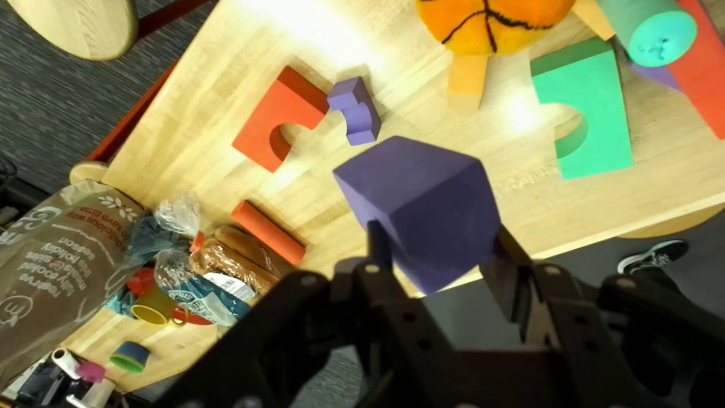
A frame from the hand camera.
pixel x=613, y=287/the green arch @ x=605, y=113 closer to camera: pixel x=613, y=287
lens-to-pixel x=166, y=182 distance: 77.1 cm
farther item, pixel x=92, y=260 vs pixel x=446, y=245: pixel x=92, y=260
shallower of pixel x=144, y=301 and pixel x=45, y=221: pixel x=45, y=221
distance from camera to pixel x=118, y=181: 79.7 cm
straight-line distance the green arch @ x=605, y=113 to pixel x=118, y=181: 81.0 cm
pixel x=144, y=301–pixel x=613, y=287 distance: 116.2 cm
3D dist pixel x=166, y=182 to pixel x=92, y=260: 20.9 cm
